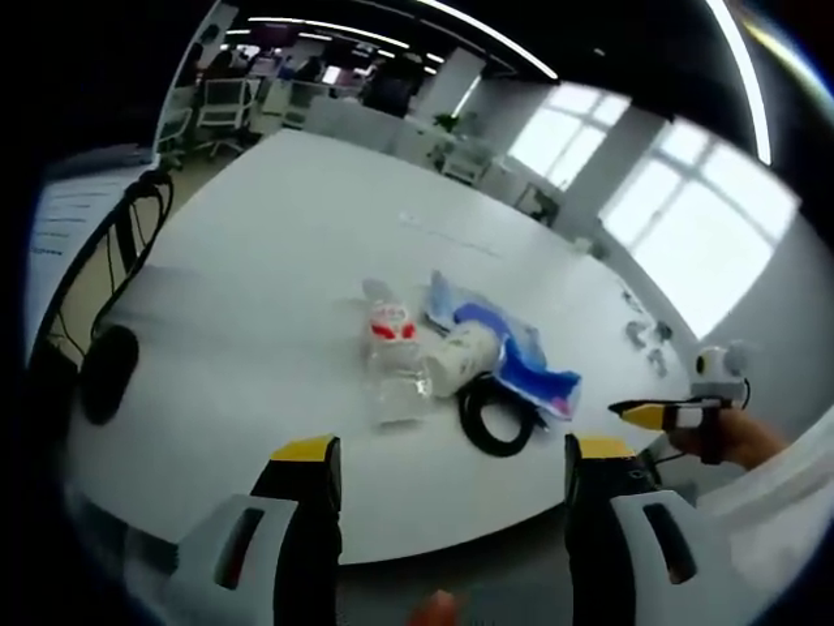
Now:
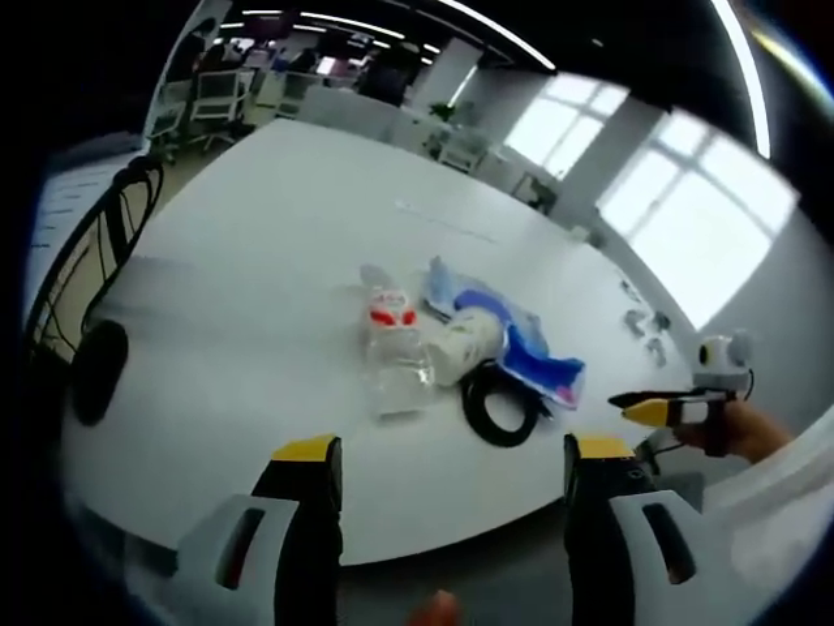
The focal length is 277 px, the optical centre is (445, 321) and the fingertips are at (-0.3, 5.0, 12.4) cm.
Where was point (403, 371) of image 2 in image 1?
[403, 382]
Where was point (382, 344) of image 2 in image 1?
[383, 357]
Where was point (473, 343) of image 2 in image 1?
[469, 357]
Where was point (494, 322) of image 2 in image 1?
[490, 336]
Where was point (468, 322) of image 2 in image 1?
[465, 336]
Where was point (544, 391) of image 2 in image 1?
[539, 403]
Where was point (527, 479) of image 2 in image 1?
[523, 487]
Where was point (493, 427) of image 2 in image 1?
[489, 437]
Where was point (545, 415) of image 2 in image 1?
[541, 426]
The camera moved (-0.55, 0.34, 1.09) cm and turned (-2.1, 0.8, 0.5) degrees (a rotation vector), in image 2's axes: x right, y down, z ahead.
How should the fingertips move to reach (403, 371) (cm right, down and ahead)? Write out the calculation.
Match in image 1: (403, 382)
Lens distortion: small
Without the rotation = (403, 382) rotated by (2.1, -0.8, -0.5) degrees = (400, 372)
Disparity in x = 400 − 403 = -3 px, too small to triangulate
Estimated depth ≈ 28.8 cm
Right of the camera ≈ -4.5 cm
Down from the camera ≈ 5.3 cm
Offset = (right, down, depth) − fingertips = (-4.5, 5.3, 28.8) − (-0.3, 5.0, 12.4) = (-4.2, 0.3, 16.4) cm
Between the fingers? no
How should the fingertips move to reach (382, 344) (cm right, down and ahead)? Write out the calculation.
Match in image 1: (383, 357)
Lens distortion: small
Without the rotation = (383, 357) rotated by (2.1, -0.8, -0.5) degrees = (379, 347)
Disparity in x = 379 − 382 = -3 px, too small to triangulate
Estimated depth ≈ 25.4 cm
Right of the camera ≈ -5.9 cm
Down from the camera ≈ 2.2 cm
Offset = (right, down, depth) − fingertips = (-5.9, 2.2, 25.4) − (-0.3, 5.0, 12.4) = (-5.6, -2.8, 13.0) cm
Between the fingers? no
